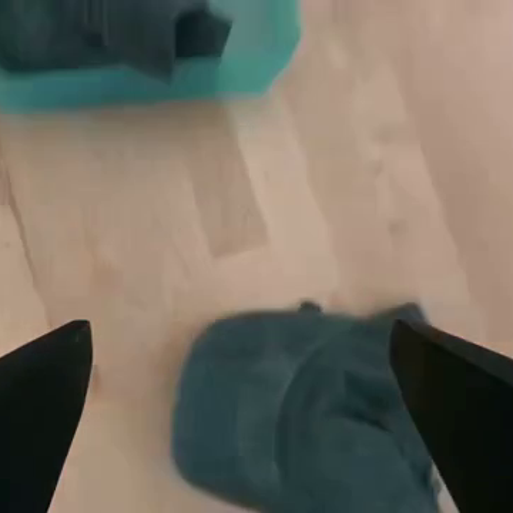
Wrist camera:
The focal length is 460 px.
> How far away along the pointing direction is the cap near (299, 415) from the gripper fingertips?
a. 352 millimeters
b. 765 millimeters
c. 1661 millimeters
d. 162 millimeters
d
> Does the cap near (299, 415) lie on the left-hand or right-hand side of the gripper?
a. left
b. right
b
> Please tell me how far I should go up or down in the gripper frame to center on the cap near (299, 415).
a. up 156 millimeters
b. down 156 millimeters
b
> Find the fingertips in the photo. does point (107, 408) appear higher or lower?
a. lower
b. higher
a
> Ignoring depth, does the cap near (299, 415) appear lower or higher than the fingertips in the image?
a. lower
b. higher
a
